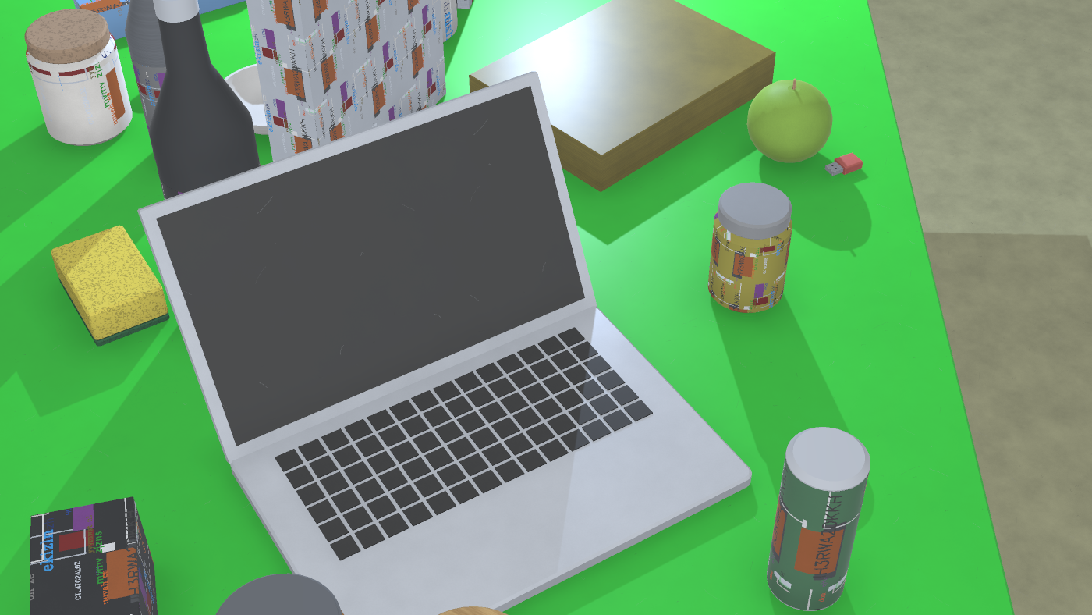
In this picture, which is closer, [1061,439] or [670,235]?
[670,235]

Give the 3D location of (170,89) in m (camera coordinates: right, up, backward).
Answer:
(-0.270, 0.157, -1.052)

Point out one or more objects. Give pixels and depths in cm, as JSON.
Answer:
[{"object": "sponge", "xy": [110, 285], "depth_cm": 118.6}, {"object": "jar", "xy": [78, 76], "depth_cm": 132.8}]

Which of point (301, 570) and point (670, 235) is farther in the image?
point (670, 235)

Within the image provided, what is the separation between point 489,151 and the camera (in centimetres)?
113.1

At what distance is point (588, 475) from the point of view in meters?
1.07

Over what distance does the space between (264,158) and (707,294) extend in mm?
444

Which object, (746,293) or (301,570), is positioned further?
(746,293)

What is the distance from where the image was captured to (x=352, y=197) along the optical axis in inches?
42.75

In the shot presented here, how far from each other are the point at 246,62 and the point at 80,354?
42.7 cm

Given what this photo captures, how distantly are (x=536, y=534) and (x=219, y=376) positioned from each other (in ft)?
0.84

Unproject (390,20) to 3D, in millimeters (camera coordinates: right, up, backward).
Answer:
(-138, 255, -1299)

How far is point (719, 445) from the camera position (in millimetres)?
1088

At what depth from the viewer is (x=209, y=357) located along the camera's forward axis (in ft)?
3.47

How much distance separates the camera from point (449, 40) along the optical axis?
1.52 meters

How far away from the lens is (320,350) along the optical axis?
43.14 inches

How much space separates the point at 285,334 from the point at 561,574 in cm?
27.2

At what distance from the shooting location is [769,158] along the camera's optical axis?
136.5 centimetres
